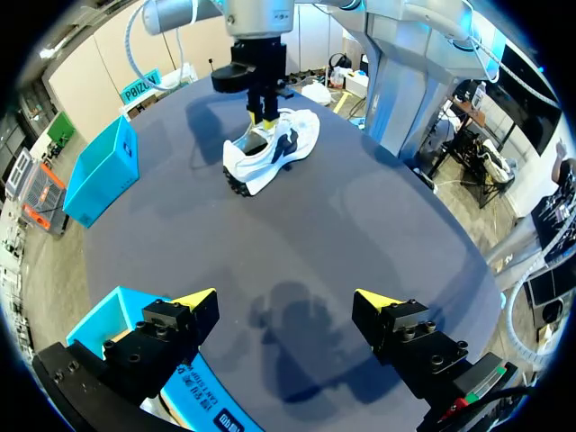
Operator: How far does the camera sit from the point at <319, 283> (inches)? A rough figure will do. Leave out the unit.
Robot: 12
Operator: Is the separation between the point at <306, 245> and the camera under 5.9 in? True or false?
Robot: False
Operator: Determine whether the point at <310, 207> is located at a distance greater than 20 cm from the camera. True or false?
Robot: True
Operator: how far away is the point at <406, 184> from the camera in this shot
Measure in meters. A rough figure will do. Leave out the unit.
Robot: 0.40
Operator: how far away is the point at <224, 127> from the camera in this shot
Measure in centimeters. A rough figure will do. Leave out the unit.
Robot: 53
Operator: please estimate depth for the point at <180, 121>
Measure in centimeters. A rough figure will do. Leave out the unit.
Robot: 59
